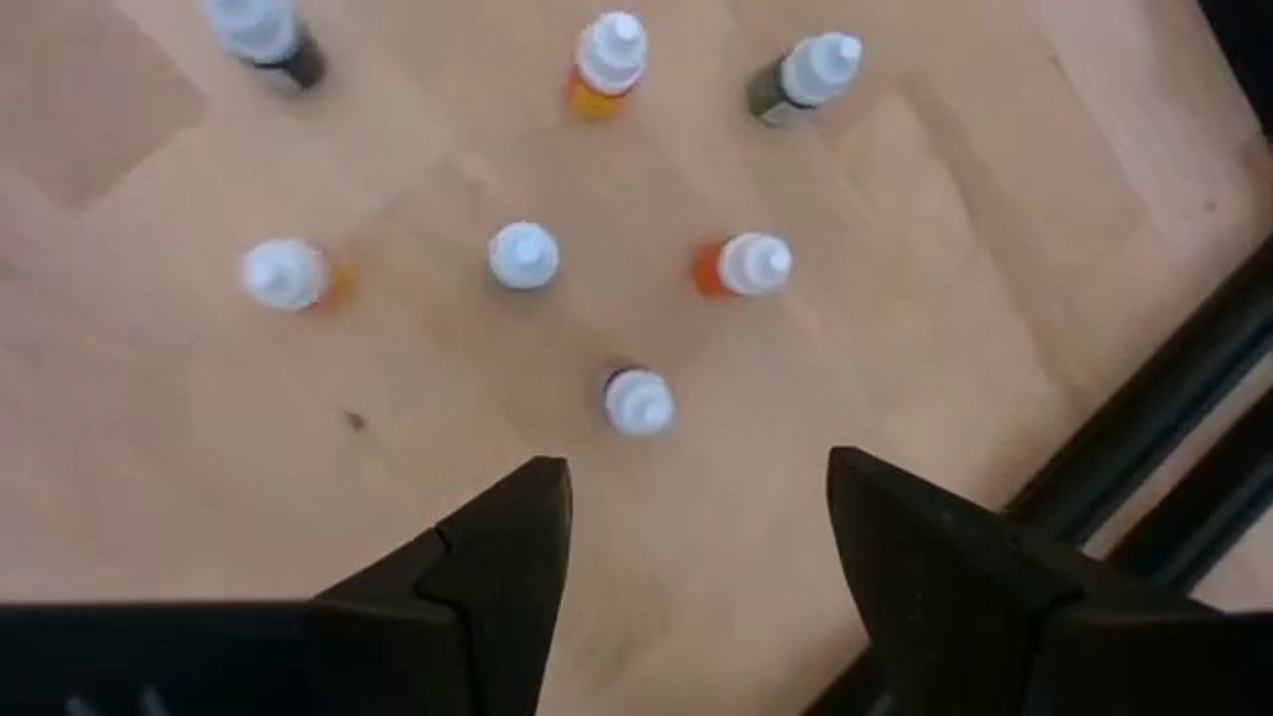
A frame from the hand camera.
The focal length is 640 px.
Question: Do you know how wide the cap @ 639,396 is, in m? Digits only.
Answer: 0.019

